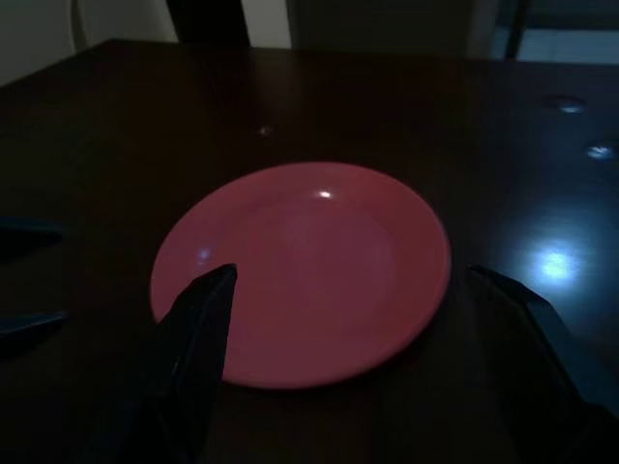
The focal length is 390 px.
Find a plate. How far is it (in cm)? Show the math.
Position in the image: (338, 250)
Edge pixels: (152, 275), (449, 275)
Apparent size = 449 - 152 = 297 px
Real size ≈ 18.2 cm
Depth = focal length × real size / apparent size = 390 × 18.2 / 297 = 23.9 cm
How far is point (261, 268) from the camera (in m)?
0.260
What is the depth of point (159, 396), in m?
0.062
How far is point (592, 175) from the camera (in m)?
0.302
